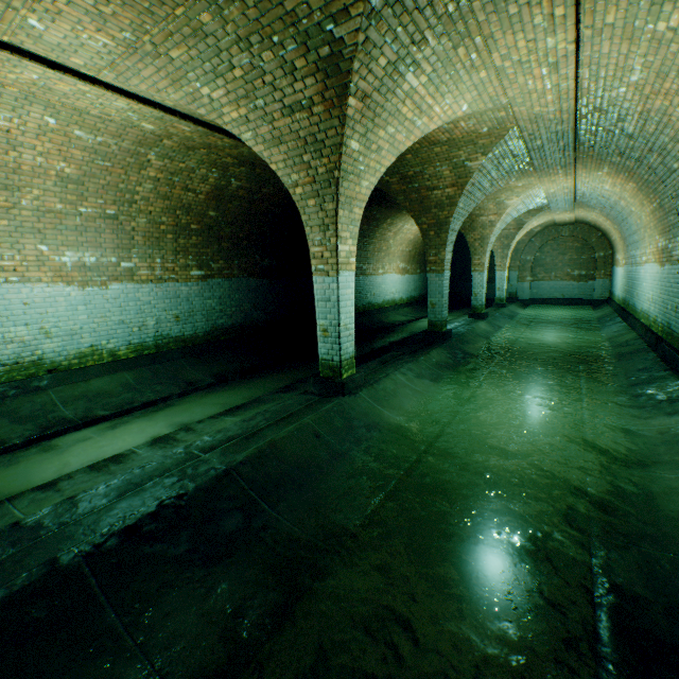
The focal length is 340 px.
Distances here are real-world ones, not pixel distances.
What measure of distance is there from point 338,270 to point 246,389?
363cm

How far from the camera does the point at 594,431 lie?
4539mm

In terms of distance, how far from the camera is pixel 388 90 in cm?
400

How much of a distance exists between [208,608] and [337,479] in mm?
1632

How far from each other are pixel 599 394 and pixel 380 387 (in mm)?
3804

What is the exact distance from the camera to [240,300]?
975 cm

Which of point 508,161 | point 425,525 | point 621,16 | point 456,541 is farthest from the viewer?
point 508,161

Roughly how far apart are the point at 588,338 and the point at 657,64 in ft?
27.5

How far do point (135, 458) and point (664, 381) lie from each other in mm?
8069

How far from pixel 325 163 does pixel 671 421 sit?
18.3ft

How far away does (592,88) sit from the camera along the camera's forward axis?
4871 millimetres

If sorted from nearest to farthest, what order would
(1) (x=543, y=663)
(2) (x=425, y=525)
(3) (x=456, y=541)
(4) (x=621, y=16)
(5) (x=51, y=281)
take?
1. (1) (x=543, y=663)
2. (3) (x=456, y=541)
3. (2) (x=425, y=525)
4. (4) (x=621, y=16)
5. (5) (x=51, y=281)

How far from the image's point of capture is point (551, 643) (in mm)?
2098

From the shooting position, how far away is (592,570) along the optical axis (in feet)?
8.06

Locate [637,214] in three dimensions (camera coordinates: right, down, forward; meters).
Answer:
(8.50, -3.56, 9.70)

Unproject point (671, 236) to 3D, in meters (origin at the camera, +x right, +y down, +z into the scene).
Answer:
(6.99, -2.18, 7.16)

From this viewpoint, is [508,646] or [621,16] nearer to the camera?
[508,646]

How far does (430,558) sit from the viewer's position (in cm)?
276

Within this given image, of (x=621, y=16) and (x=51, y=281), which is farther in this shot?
(x=51, y=281)

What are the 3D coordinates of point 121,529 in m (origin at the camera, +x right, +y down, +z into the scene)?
(-1.62, 1.42, 2.53)

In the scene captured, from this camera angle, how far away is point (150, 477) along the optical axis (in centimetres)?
319

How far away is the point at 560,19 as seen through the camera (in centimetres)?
341

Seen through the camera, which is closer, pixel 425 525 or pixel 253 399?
pixel 425 525
